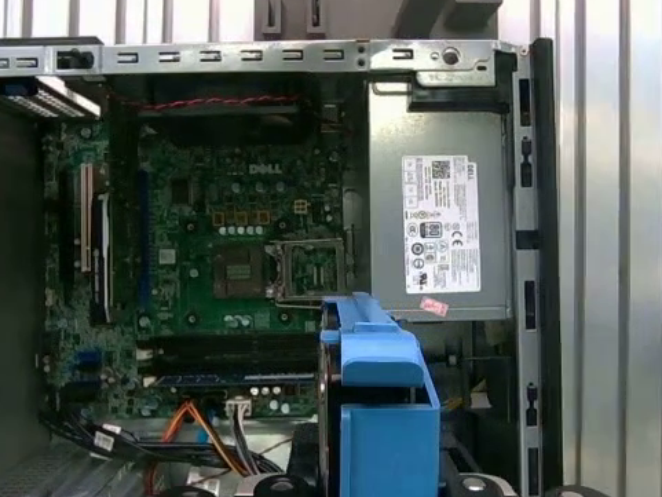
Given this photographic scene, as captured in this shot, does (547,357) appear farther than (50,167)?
No

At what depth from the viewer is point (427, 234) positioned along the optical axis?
1.012 feet

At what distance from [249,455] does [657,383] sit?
1.160 feet

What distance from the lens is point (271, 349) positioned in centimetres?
44.1

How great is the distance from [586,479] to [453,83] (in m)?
0.374

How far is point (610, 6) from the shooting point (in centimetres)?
47.3

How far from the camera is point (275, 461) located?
0.437 metres

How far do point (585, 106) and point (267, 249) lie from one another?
30.3 cm

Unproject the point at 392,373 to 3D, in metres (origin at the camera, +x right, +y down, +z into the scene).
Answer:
(0.012, 0.025, 0.109)

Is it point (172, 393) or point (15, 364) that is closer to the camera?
point (15, 364)

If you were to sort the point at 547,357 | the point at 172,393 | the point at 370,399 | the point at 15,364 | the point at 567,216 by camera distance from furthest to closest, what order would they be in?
the point at 567,216 > the point at 172,393 > the point at 15,364 > the point at 547,357 > the point at 370,399

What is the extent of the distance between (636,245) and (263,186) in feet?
1.070

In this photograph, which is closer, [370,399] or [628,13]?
[370,399]

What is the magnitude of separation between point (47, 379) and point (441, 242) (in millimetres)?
337

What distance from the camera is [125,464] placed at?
1.298ft

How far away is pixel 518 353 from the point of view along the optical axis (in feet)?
0.988

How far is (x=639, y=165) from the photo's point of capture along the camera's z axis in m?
0.473

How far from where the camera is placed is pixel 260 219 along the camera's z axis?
44.0 cm

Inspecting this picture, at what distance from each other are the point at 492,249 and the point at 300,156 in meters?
0.196

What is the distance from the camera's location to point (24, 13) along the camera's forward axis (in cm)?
46.2

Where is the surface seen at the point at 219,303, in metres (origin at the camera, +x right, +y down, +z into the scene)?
(-0.091, 0.045, 0.446)

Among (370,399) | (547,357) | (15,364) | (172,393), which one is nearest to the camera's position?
(370,399)

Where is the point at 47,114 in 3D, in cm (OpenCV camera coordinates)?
(-22.2, -10.5, 42.4)
